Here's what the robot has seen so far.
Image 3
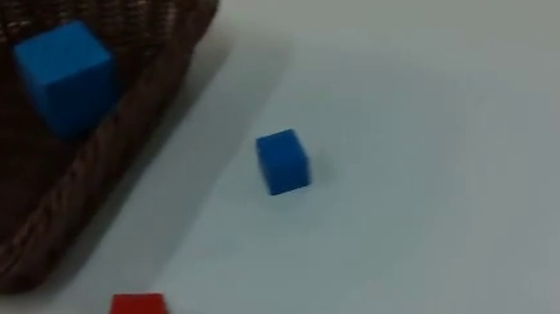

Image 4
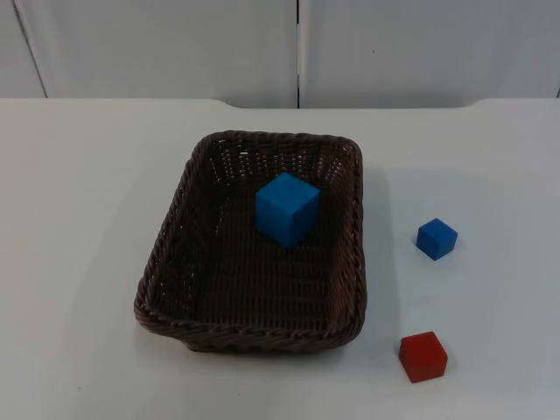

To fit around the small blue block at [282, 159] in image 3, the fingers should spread 3.2 centimeters.
